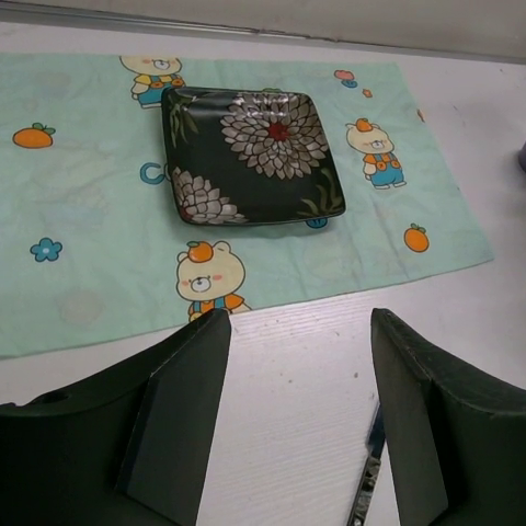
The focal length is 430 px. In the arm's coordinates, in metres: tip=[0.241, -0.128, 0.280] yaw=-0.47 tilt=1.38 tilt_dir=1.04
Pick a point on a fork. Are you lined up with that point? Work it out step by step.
Fork: at (366, 489)
Where the gripper would land, going straight down: (223, 425)
Error right in the image ≈ 0.133 m
Error up in the image ≈ -0.052 m
Image right, in the arm's axes = (cos(yaw), sin(yaw)) = (cos(-0.47), sin(-0.47)) = (0.892, -0.453)
Image up, in the arm's axes = (-sin(yaw), cos(yaw)) = (0.453, 0.892)
Move = error right * image right + error up * image up = 0.133 * (0.892, -0.453) + (-0.052) * (0.453, 0.892) = (0.095, -0.107) m
New position = tip + move = (0.241, -0.128) + (0.095, -0.107) = (0.336, -0.235) m
Length of the move = sqrt(0.095^2 + (-0.107)^2) = 0.143 m
Lined up (within 0.02 m)? 0.143 >= 0.02, so no
